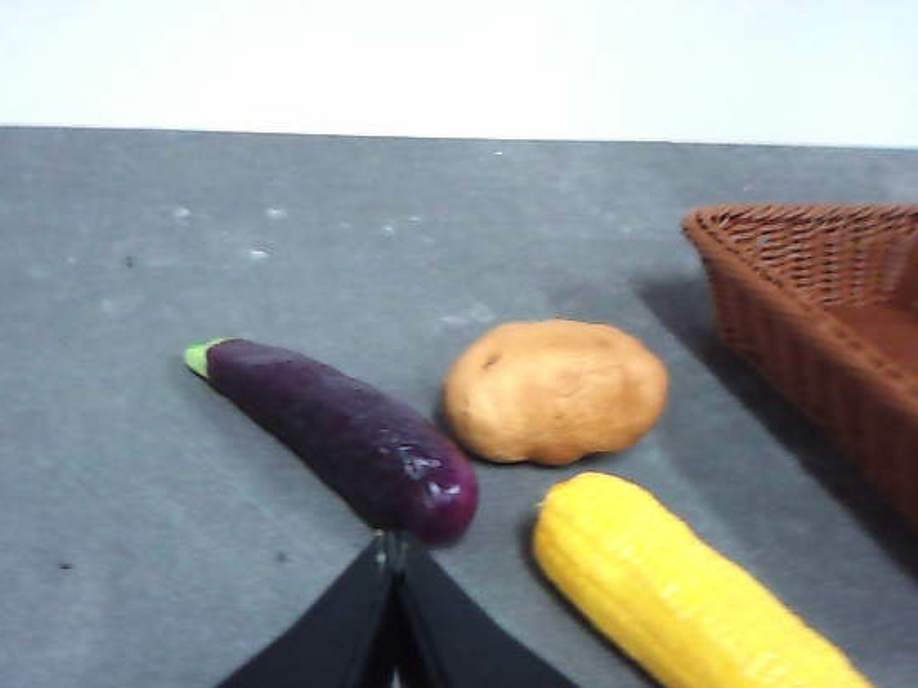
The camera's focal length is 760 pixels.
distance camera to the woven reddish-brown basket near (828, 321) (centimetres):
33.3
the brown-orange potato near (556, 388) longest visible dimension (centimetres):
9.5
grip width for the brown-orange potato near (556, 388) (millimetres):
62
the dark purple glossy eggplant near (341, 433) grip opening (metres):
0.042
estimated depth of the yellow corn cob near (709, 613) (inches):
8.8
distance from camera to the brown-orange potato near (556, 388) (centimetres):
30.7
